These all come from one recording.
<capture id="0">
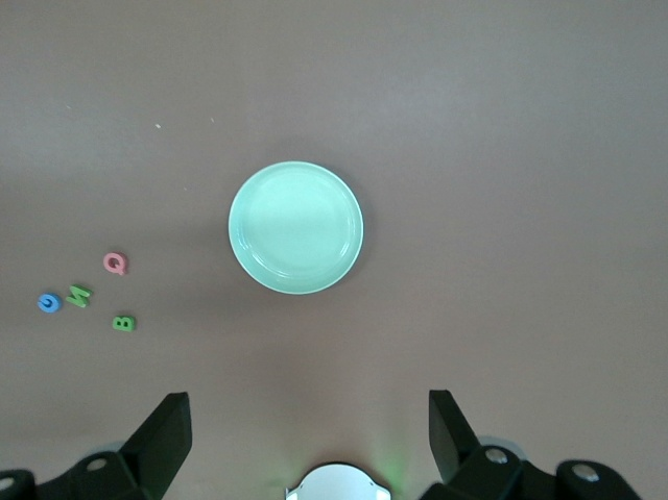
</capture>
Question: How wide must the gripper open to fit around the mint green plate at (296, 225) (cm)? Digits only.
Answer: 19.9

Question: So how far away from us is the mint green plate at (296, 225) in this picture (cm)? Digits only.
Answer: 61.3

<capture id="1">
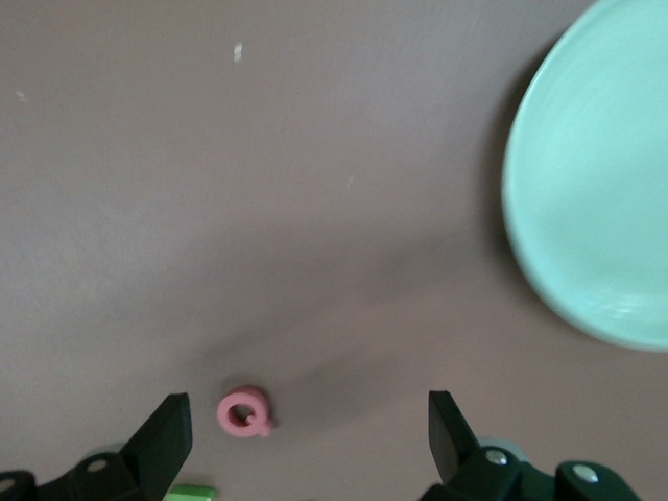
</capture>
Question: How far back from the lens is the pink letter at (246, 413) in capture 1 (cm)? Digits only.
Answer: 26.9

